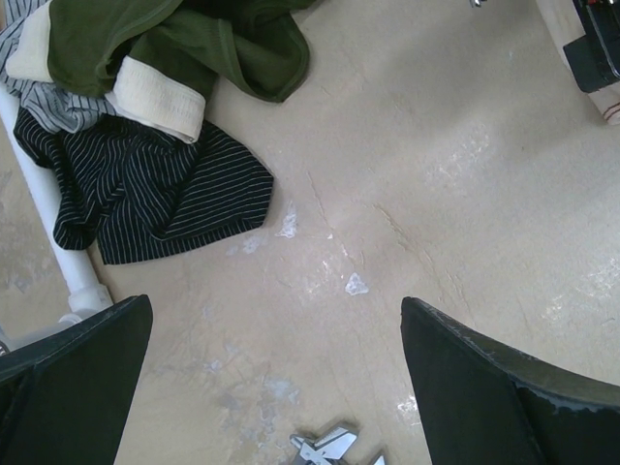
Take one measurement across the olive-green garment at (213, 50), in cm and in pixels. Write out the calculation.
Physical size ≈ 20.4 cm
Edges: (49, 50), (308, 50)
Size in the image = 308 − 49 = 259 px
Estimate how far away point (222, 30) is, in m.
0.279
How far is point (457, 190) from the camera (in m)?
0.292
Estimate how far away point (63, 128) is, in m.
0.336
